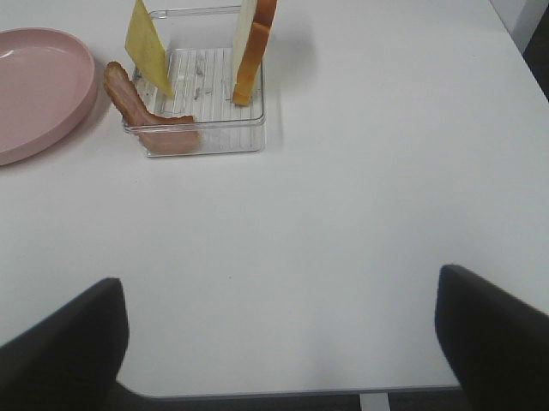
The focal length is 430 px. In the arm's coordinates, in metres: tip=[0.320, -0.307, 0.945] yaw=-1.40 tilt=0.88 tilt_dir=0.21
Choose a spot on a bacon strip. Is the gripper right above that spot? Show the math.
Bacon strip: pixel (121, 90)
Where the gripper would land: (280, 381)
Offset right in the picture ≈ -0.141 m
Offset up in the picture ≈ 0.240 m
Picture right, in the arm's axes = (cos(yaw), sin(yaw)) = (cos(-1.40), sin(-1.40)) = (0.170, -0.985)
Picture up, in the arm's axes = (-sin(yaw), cos(yaw)) = (0.985, 0.170)
Move = offset right × picture right + offset up × picture up = -0.141 × (0.170, -0.985) + 0.240 × (0.985, 0.170) = (0.212, 0.180) m
New position = tip + move = (0.320, -0.307) + (0.212, 0.180) = (0.532, -0.127) m
Distance to move = √(0.212² + 0.180²) = 0.278 m
Lined up (within 0.02 m)? 0.278 ≥ 0.02, so no
